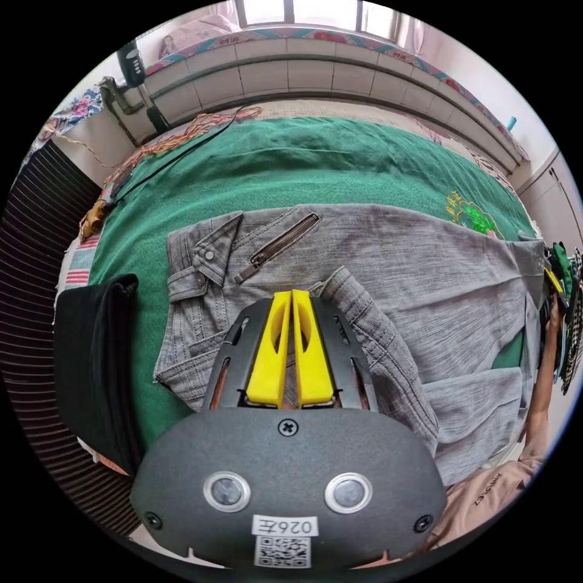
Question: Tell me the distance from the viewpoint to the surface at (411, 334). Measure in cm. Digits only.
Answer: 22.3

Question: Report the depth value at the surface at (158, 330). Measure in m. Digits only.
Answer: 0.251

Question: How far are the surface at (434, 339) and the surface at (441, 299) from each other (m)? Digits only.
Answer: 0.073

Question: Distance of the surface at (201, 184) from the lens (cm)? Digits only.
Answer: 32.0

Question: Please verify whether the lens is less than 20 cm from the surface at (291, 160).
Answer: no

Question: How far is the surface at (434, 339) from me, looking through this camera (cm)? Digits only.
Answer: 22.0

